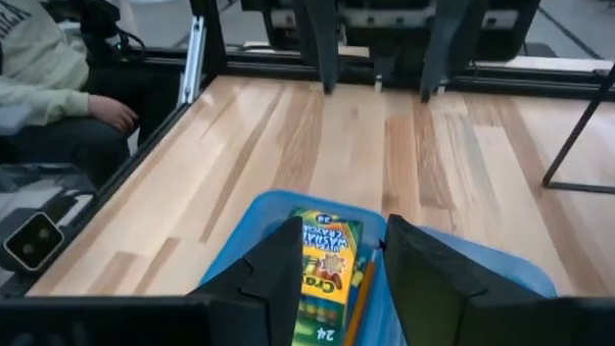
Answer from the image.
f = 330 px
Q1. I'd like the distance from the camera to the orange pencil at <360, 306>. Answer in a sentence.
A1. The distance between the lens and the orange pencil at <360, 306> is 276 mm.

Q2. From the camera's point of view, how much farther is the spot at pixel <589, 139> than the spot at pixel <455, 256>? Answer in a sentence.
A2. The spot at pixel <589, 139> is farther from the camera than the spot at pixel <455, 256> by 391 mm.

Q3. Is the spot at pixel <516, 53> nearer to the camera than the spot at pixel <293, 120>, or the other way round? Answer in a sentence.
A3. In the depth comparison of the spot at pixel <293, 120> and the spot at pixel <516, 53>, the closer one is the spot at pixel <516, 53>.

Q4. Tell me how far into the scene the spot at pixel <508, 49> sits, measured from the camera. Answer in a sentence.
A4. The camera sees the spot at pixel <508, 49> at a depth of 230 mm.

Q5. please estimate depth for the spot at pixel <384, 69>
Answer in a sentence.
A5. The spot at pixel <384, 69> sits 582 mm from the camera.

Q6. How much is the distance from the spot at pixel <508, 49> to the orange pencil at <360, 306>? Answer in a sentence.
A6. distance from the spot at pixel <508, 49> to the orange pencil at <360, 306> is roughly 228 mm

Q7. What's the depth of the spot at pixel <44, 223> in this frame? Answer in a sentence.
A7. Along the camera's viewing axis, the spot at pixel <44, 223> is 315 mm out.

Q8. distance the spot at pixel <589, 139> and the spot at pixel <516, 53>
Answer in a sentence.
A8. The distance separating the spot at pixel <589, 139> and the spot at pixel <516, 53> is roughly 348 mm.

